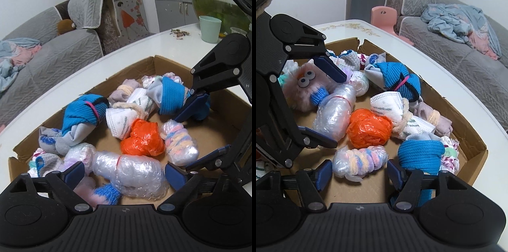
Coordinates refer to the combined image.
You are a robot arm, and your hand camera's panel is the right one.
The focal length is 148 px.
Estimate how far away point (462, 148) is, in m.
0.173
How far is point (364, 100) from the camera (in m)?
0.198
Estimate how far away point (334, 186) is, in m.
0.142
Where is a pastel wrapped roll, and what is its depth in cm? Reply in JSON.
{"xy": [361, 159], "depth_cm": 13.7}
